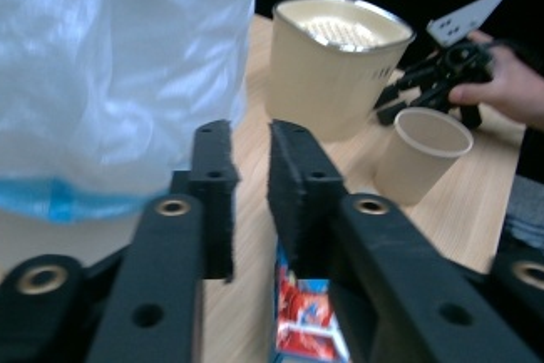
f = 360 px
The paper cup at pixel [415, 169] length? A rough figure will do. Reply in plain English. Estimated 101 mm.
width of the paper cup at pixel [415, 169]? A rough figure will do. Reply in plain English. Approximately 63 mm.
What is the depth value of the paper cup at pixel [415, 169]? A rough figure will do. Reply in plain English. Depth: 354 mm.
